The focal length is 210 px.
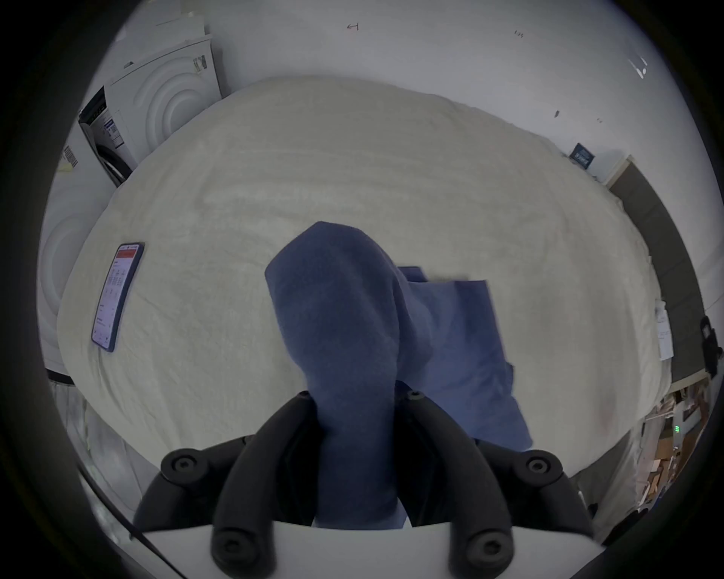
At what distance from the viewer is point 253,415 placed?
15.2 centimetres

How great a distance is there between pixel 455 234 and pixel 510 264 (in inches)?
3.26

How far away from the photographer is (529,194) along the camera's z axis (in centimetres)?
28.5

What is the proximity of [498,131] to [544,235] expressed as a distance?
0.377 metres

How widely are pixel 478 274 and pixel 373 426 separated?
8.01 inches

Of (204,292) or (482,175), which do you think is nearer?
(204,292)

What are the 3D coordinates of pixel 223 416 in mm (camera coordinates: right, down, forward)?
(-129, 117, 147)

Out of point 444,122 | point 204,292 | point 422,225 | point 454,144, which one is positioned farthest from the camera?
point 444,122

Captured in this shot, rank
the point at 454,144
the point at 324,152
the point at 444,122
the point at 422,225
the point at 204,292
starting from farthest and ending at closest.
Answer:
the point at 444,122 > the point at 454,144 > the point at 324,152 > the point at 422,225 > the point at 204,292

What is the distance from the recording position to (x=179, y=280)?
19.5cm

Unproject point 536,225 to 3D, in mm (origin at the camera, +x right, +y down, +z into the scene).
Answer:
(277, -103, 256)

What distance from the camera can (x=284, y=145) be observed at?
29.1cm

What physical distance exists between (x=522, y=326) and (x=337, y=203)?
26.3cm

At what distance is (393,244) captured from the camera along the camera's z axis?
22.6cm

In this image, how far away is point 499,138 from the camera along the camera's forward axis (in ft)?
1.211

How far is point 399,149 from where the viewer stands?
29.6 cm

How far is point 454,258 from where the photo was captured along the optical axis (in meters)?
0.224

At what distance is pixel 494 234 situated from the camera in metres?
0.243

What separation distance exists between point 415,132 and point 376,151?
120mm

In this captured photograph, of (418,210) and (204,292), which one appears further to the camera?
(418,210)

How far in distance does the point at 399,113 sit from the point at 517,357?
0.504 m

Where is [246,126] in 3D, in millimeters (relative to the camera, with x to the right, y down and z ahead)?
(-255, -358, 329)

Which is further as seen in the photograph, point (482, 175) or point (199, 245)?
point (482, 175)
